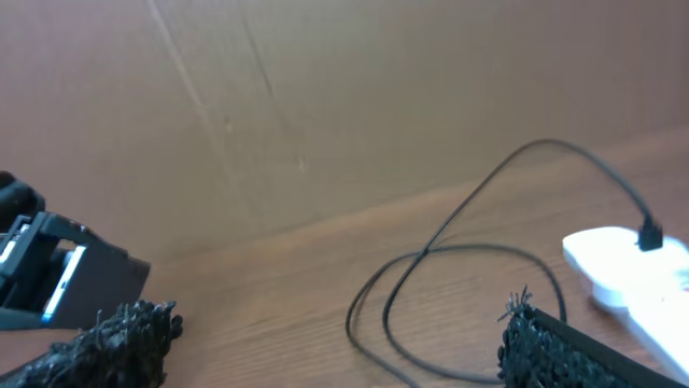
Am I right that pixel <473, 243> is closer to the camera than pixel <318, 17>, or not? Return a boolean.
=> true
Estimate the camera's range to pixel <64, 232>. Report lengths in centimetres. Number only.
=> 36.9
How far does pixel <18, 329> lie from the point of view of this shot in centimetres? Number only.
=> 33.7
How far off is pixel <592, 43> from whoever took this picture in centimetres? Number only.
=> 51.9
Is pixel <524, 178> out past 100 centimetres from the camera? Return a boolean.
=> false
